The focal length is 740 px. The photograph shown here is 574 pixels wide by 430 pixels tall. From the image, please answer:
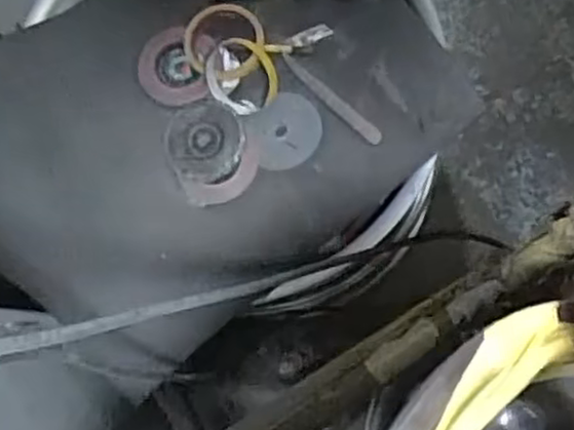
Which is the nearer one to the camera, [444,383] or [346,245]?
[444,383]

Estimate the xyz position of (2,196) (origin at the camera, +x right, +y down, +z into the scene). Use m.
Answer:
(-0.283, -0.021, 0.783)

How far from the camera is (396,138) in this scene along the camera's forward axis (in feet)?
2.524

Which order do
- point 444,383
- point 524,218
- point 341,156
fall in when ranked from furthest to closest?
point 524,218 > point 341,156 > point 444,383

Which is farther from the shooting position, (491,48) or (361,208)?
(491,48)

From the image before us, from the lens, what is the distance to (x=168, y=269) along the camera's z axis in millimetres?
791

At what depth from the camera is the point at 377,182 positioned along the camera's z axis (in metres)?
0.779

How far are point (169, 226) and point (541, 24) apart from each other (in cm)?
73.7

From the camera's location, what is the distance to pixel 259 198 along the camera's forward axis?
0.782 m

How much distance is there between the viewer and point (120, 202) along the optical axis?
79.5 cm

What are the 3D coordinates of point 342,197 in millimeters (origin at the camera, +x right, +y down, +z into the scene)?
(60, -19, 784)

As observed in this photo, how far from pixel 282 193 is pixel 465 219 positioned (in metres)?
0.453

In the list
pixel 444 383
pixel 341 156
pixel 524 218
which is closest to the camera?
pixel 444 383

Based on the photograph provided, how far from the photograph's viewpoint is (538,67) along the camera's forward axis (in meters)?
1.159

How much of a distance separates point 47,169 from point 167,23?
0.736 ft

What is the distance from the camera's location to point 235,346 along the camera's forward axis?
43.49 inches

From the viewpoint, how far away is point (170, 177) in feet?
2.612

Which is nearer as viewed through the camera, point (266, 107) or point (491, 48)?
point (266, 107)

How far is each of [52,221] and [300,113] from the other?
0.275 m

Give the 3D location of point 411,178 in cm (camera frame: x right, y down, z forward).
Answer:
(13.2, -3.9, 77.2)

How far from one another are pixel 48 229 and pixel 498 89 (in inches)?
28.44

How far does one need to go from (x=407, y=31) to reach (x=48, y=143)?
1.312 feet

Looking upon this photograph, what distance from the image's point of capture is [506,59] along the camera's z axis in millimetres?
1166
